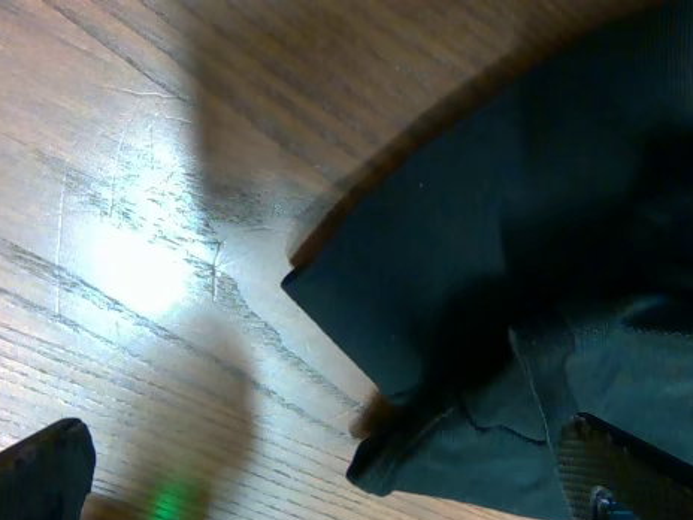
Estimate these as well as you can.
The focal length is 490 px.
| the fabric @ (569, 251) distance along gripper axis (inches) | 3.3 |
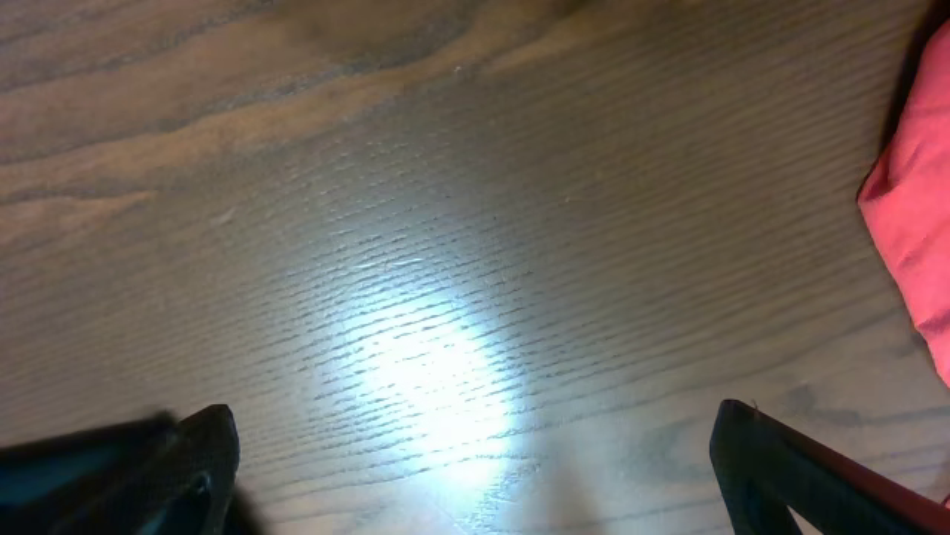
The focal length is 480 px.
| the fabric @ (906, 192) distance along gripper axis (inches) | 4.6 |
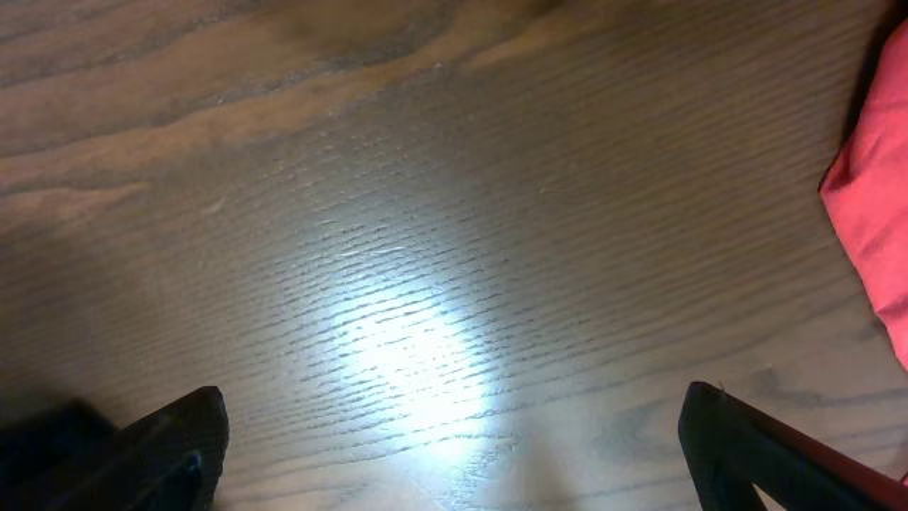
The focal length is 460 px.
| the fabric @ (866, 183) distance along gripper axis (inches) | 4.6 |
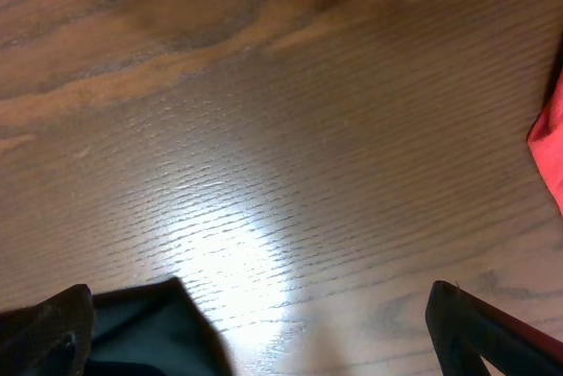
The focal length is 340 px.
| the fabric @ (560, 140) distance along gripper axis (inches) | 4.7 |
